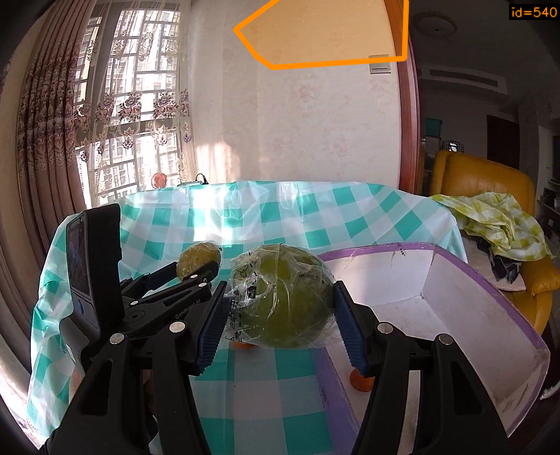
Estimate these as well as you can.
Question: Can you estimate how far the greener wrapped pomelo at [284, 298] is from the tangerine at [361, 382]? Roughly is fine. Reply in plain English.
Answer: Taking depth into account, the tangerine at [361, 382] and the greener wrapped pomelo at [284, 298] are 0.20 m apart.

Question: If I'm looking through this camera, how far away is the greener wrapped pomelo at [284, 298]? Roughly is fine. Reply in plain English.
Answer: Seen from the camera, the greener wrapped pomelo at [284, 298] lies at a depth of 0.09 m.

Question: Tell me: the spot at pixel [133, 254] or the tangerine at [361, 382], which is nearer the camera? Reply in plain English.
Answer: From the camera's viewpoint, the closer of the spot at pixel [133, 254] and the tangerine at [361, 382] is the tangerine at [361, 382].

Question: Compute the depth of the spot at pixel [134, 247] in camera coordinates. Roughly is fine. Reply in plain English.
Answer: Looking through the camera, the spot at pixel [134, 247] is about 0.48 m away.

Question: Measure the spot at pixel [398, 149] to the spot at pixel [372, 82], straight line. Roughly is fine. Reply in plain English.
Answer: A string stretched from the spot at pixel [398, 149] to the spot at pixel [372, 82] would measure 0.29 m.

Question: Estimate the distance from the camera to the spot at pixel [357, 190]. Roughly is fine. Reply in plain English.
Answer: The spot at pixel [357, 190] appears at a camera distance of 0.61 m.

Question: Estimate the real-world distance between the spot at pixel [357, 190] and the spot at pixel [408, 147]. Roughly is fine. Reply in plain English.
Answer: distance from the spot at pixel [357, 190] to the spot at pixel [408, 147] is roughly 0.29 m

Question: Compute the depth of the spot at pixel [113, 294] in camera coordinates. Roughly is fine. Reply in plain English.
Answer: In camera coordinates, the spot at pixel [113, 294] has a depth of 0.11 m.

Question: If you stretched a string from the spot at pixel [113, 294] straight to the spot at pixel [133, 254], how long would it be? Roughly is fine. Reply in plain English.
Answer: Measured point to point, the spot at pixel [113, 294] and the spot at pixel [133, 254] are 0.45 m apart.

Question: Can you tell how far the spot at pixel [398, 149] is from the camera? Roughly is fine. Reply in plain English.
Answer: The distance from the camera to the spot at pixel [398, 149] is 0.68 m.

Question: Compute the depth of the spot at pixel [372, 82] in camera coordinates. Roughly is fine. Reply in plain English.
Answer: The spot at pixel [372, 82] is at a depth of 0.64 m.

